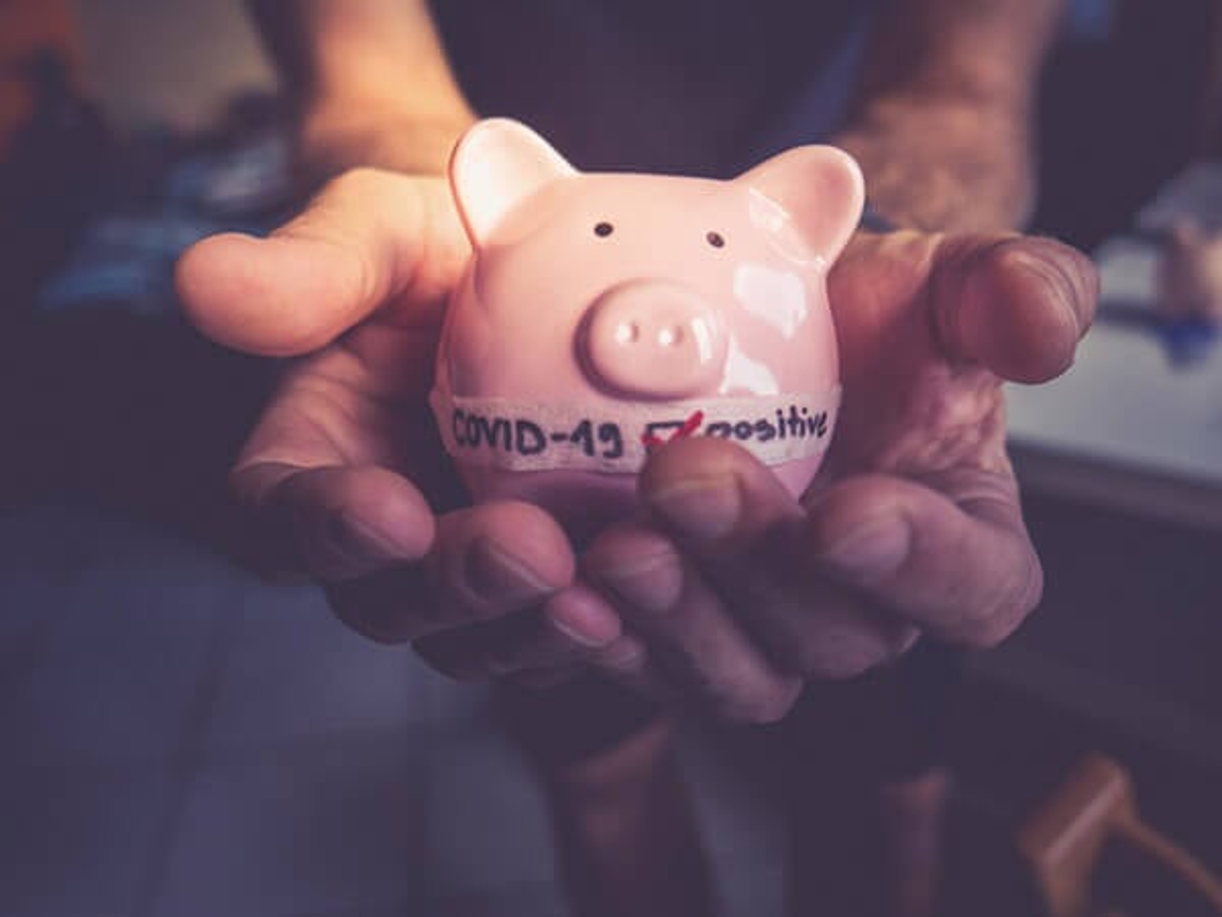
**Question:** Width across the pink piggy bank seen at [636, 318], please. (in mm) Format: JSON
**Answer:** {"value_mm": 90}

**Question:** the depth at the pink piggy bank seen at [636, 318] in mm? Format: JSON
**Answer:** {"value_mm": 231}

